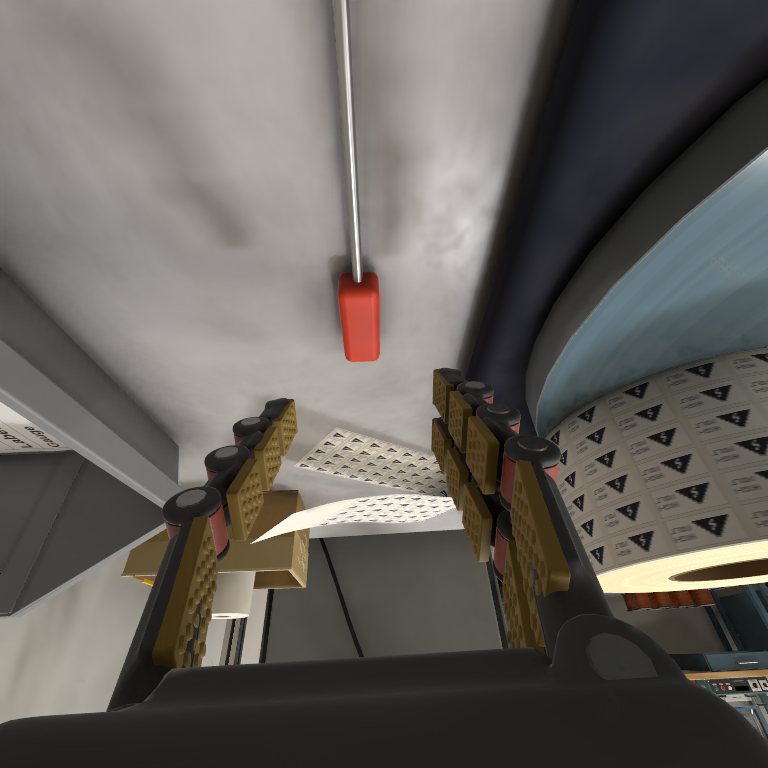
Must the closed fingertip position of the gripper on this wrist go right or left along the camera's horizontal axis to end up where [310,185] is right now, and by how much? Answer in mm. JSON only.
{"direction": "left", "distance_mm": 27}

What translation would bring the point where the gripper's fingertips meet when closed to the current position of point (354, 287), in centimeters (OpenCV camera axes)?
(-0.8, -7.4, 3.7)

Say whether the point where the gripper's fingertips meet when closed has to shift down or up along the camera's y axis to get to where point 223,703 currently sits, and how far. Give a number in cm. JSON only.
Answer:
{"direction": "down", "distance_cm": 1.7}

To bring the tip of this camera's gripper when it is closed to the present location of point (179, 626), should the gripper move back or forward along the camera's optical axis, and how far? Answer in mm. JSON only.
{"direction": "back", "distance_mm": 100}

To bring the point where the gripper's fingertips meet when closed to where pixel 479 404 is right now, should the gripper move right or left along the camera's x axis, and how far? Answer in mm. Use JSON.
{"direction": "right", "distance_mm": 44}

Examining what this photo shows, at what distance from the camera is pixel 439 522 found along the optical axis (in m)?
0.637

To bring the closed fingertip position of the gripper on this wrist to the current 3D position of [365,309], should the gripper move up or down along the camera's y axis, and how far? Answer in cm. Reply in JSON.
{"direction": "up", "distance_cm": 6.4}

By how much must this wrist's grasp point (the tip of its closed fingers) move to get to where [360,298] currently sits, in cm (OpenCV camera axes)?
(-0.4, -6.8, 3.8)

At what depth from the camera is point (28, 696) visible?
0.752 metres

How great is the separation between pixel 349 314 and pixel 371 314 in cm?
1.3

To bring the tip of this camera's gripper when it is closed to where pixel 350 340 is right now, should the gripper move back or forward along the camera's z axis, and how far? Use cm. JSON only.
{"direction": "forward", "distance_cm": 6.5}

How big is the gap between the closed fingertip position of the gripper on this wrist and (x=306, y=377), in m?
0.141

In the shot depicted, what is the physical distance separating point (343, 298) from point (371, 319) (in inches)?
0.87

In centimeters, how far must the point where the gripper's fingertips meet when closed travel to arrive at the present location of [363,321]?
7.8

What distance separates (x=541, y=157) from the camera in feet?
0.492

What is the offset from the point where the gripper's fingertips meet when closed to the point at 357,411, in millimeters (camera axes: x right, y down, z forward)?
(-16, 5, 172)

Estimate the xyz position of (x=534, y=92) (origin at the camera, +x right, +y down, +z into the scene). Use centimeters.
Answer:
(6.2, -12.0, 15.1)

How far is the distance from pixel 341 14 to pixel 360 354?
6.28 inches

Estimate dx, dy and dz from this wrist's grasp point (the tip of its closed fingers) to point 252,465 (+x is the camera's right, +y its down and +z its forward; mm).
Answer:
(-35, 7, -46)

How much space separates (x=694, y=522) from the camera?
0.553 ft
